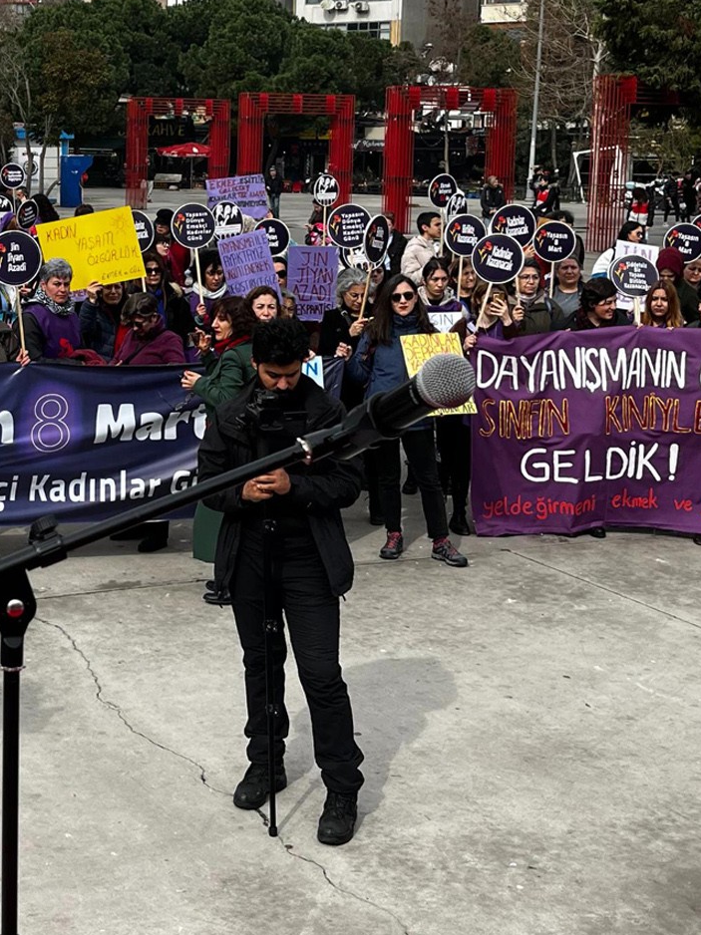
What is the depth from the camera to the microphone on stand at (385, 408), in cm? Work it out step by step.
Edge pixels: (307, 451), (472, 368)
True span parallel to the image plane ≈ 32.1 cm
Span in the image = √((472 − 307)² + (451 − 368)²) = 185 px
Focal length ≈ 1630 px
Depth = focal length × true span ÷ span in the image = 1630 × 32.1 ÷ 185 = 282.8 cm
